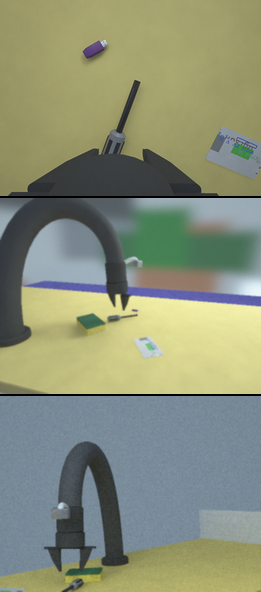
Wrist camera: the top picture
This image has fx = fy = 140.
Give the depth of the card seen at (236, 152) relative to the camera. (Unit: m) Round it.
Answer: It's roughly 0.21 m from the lens.
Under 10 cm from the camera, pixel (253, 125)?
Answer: nope
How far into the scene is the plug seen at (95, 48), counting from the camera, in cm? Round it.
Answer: Its depth is about 17 cm.
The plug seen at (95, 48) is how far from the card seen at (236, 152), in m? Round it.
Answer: Looks like 0.25 m.
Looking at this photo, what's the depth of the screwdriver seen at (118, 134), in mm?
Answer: Maybe 175 mm.
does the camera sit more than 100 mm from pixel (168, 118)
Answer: yep
